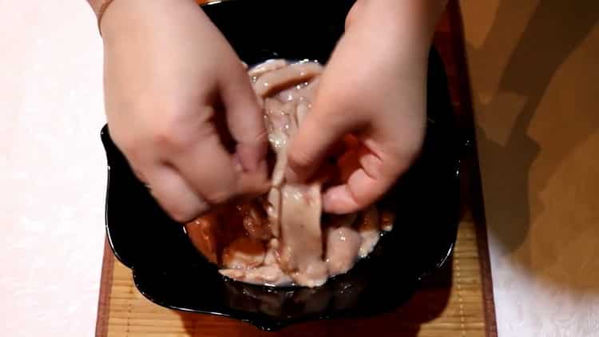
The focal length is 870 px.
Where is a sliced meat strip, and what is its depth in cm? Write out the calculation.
Location: (302, 234)
Edge pixels: (298, 185), (306, 285)
Size in pixels = √((306 - 298)² + (285 - 185)²) = 100 px
Real size ≈ 6.3 cm
Distance = focal length · real size / size in pixels = 870 · 6.3 / 100 = 54.8 cm
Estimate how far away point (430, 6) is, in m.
0.466
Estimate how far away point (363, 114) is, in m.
0.464
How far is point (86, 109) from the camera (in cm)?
65.4
